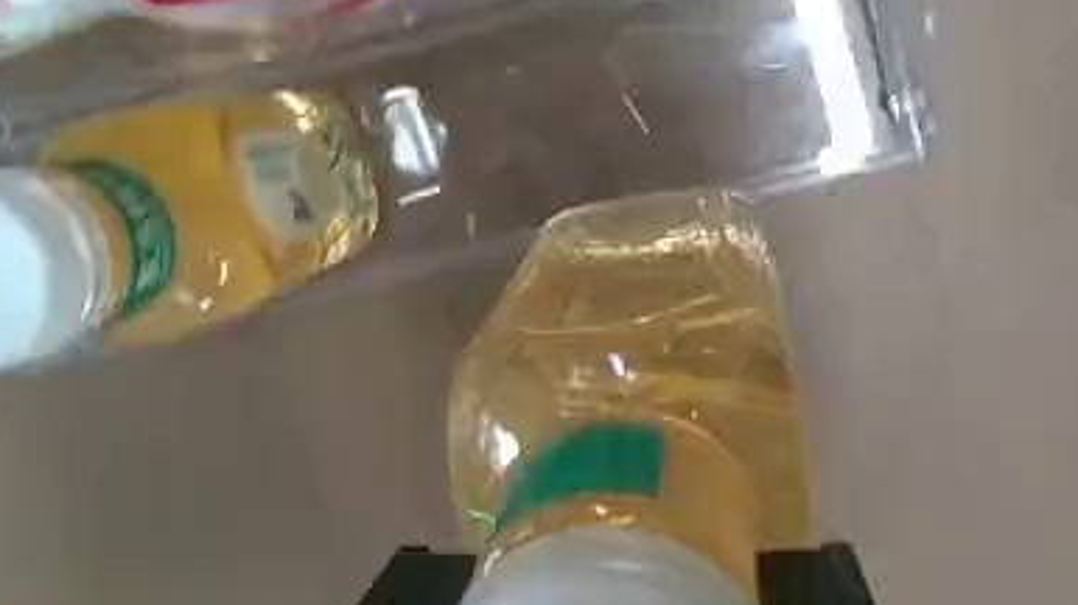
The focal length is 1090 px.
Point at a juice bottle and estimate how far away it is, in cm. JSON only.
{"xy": [161, 219], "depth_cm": 25.5}
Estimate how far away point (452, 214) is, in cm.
37.3
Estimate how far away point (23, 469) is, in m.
0.394
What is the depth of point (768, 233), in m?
0.371
